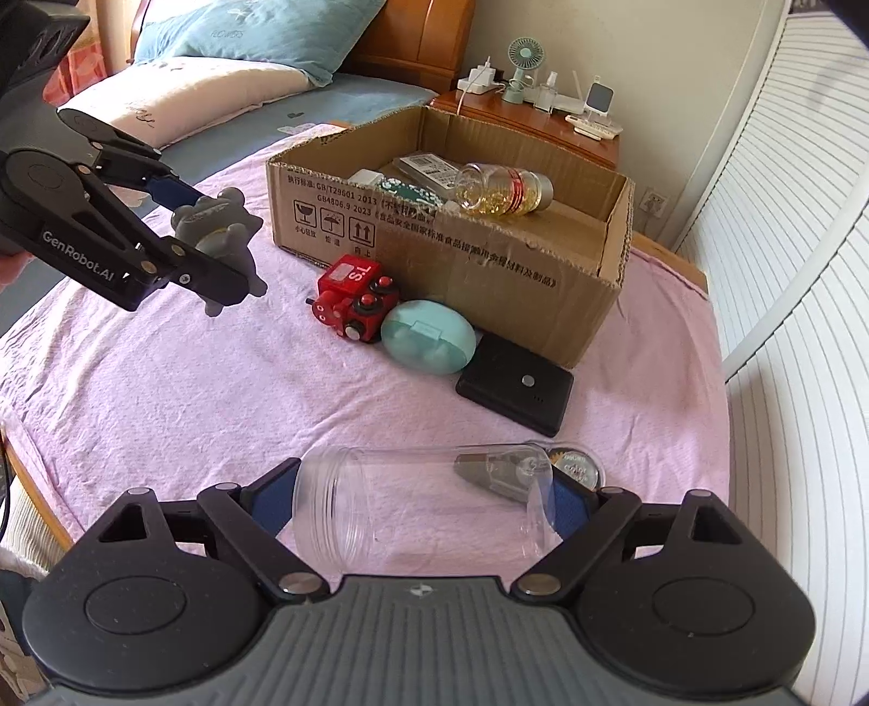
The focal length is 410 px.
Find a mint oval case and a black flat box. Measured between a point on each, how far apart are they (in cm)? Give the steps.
Mint oval case: at (428, 336), depth ≈ 23.9 cm
Black flat box: at (515, 389), depth ≈ 24.1 cm
Difference in the image plane ≈ 6.1 cm
Depth difference = 24.1 - 23.9 = 0.2 cm
Total distance = √(difference in the image plane² + depth difference²) = √(6.1² + 0.2²) = 6.1 cm
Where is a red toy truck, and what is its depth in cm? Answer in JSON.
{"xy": [353, 304], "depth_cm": 24.1}
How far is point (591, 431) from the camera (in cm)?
23.9
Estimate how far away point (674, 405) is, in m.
0.261
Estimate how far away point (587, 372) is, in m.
0.269
